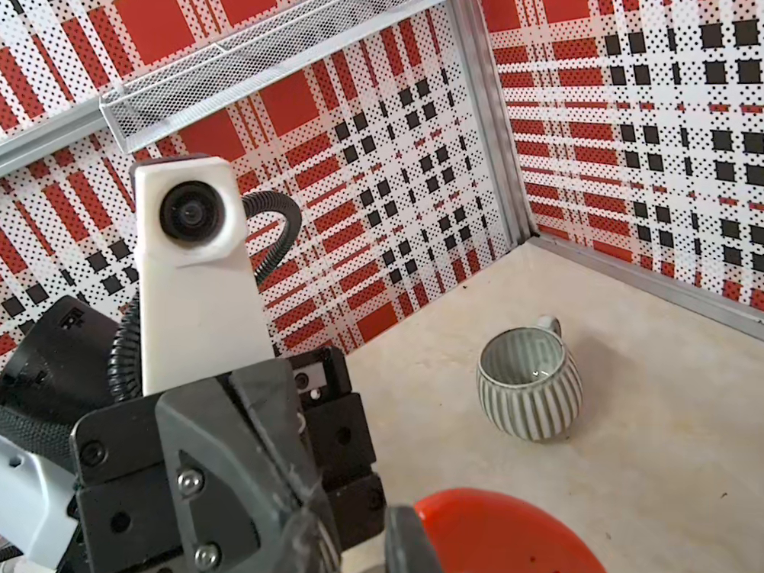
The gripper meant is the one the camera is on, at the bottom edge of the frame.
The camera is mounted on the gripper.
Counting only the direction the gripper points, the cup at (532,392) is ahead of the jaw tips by 12 inches.
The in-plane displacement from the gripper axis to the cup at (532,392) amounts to 7 inches right and 9 inches down.
